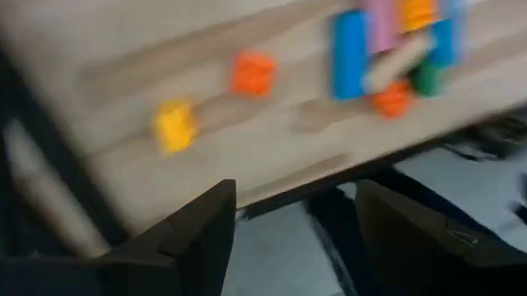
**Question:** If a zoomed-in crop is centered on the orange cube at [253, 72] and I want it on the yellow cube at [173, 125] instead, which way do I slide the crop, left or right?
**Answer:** left

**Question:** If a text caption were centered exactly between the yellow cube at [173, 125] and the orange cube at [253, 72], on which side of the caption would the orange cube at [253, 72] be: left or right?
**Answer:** right

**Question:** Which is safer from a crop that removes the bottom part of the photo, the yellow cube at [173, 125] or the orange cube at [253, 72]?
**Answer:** the orange cube

